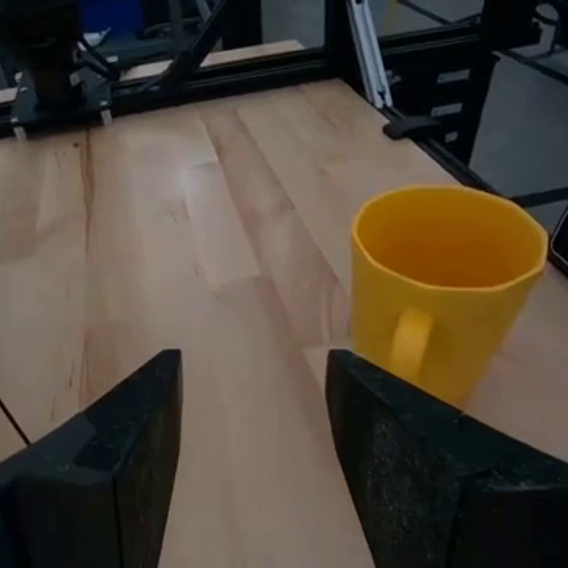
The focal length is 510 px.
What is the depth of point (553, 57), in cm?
276.7
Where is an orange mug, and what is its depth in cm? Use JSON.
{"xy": [450, 243], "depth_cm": 28.8}
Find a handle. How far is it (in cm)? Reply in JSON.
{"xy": [411, 338], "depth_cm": 21.8}
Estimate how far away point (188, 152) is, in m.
0.548
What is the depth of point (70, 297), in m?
0.386
